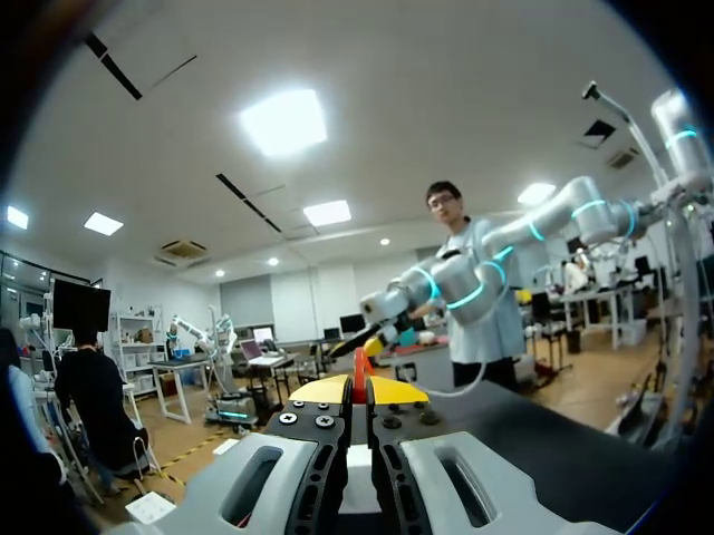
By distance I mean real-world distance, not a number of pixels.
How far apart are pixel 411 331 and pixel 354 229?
2428mm

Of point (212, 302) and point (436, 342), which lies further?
point (212, 302)

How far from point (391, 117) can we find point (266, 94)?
106.1 cm

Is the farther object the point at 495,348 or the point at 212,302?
the point at 212,302

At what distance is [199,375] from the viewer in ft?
12.738

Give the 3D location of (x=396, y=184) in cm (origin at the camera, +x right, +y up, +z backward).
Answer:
(43.7, 116.4, -283.9)

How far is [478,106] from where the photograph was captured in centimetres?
153.4

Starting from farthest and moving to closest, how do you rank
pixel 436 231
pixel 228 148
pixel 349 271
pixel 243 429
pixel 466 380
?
1. pixel 349 271
2. pixel 436 231
3. pixel 243 429
4. pixel 228 148
5. pixel 466 380

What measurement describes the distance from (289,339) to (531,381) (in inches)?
176.02

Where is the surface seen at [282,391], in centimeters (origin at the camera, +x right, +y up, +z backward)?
(-131.4, -192.3, -342.0)

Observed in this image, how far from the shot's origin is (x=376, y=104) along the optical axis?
5.037 feet

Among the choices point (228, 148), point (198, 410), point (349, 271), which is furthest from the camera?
point (349, 271)

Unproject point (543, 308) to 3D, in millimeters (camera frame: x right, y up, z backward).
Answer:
(2121, -381, -2150)

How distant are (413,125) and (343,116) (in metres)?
0.659

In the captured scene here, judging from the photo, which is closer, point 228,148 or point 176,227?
point 228,148

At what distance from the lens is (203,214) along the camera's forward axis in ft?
8.187

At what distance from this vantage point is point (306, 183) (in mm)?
2495

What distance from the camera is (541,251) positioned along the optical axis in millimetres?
4468

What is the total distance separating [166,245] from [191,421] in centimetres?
272.9

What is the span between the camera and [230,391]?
7.467ft

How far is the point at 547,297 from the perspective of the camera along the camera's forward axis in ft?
6.945

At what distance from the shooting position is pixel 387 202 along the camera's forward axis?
3.298 metres

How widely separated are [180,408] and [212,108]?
3.731m
